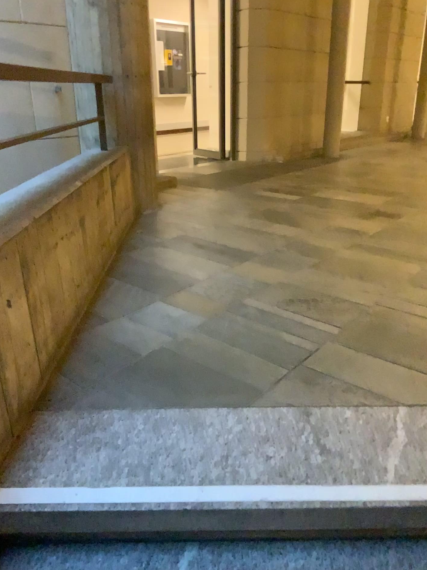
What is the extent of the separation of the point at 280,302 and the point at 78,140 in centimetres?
225

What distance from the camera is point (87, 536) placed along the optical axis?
47.2 inches

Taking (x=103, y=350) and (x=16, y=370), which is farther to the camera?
(x=103, y=350)

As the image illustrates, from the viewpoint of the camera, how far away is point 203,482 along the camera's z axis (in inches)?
45.4

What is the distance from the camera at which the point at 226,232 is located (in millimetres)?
3101

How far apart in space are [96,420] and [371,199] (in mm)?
3313

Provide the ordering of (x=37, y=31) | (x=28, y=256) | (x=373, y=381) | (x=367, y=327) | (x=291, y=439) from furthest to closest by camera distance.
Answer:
(x=37, y=31) > (x=367, y=327) > (x=373, y=381) > (x=28, y=256) > (x=291, y=439)

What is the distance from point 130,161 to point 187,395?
7.09ft

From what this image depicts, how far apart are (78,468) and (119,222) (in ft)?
6.04

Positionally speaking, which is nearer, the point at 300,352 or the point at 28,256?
the point at 28,256

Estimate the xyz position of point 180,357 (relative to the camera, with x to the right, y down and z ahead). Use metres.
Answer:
(-0.12, 0.25, 1.70)

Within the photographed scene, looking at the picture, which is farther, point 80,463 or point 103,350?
point 103,350

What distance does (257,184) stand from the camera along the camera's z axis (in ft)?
15.5

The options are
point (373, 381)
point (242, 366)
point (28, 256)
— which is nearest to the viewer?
point (28, 256)

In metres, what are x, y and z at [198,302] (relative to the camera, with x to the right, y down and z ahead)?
(-0.06, 0.08, 2.11)

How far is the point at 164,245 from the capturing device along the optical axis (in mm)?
2832

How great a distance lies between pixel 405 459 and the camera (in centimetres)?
122

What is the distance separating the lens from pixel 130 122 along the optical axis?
129 inches

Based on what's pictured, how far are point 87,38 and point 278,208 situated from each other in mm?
1771

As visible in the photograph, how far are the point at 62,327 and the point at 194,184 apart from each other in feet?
10.1

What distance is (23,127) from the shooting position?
141 inches

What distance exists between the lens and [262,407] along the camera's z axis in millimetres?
1433

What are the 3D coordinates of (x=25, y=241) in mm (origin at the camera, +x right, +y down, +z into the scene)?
(-554, -130, 1422)
